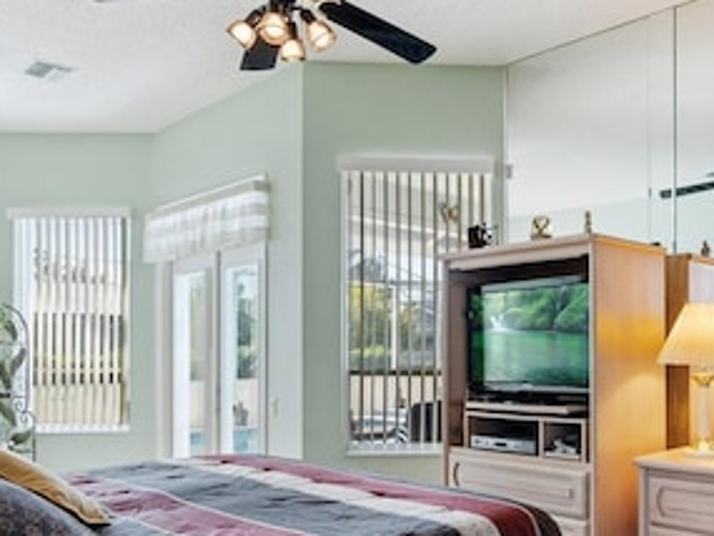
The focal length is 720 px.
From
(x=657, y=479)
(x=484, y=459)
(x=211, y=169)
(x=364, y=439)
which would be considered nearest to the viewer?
(x=657, y=479)

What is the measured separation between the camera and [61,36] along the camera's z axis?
4496 mm

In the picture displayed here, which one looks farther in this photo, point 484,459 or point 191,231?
point 191,231

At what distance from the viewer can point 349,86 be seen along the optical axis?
4556 mm

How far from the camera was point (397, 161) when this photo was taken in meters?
4.45

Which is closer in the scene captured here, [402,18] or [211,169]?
[402,18]

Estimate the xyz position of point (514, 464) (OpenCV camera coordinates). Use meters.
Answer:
(0.75, 0.94, 3.30)

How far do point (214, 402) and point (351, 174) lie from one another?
195 cm

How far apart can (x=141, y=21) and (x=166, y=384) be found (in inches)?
109

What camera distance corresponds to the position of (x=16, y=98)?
18.5 ft

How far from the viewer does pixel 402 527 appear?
1.98 metres

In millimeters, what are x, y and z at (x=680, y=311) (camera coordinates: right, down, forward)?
(1558, 207, 3225)

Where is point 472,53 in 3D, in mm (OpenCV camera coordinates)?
(696, -1240, 4241)

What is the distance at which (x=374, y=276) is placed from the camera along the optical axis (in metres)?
4.50

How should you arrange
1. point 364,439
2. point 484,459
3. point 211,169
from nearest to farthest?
point 484,459 → point 364,439 → point 211,169

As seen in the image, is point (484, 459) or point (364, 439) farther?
point (364, 439)

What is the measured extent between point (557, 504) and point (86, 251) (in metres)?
4.61

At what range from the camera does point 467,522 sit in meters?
2.03

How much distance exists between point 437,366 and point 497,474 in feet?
3.52

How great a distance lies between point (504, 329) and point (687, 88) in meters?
1.57

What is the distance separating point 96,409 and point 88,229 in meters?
1.44

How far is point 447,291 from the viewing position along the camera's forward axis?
3849 millimetres

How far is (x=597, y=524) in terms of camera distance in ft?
9.54
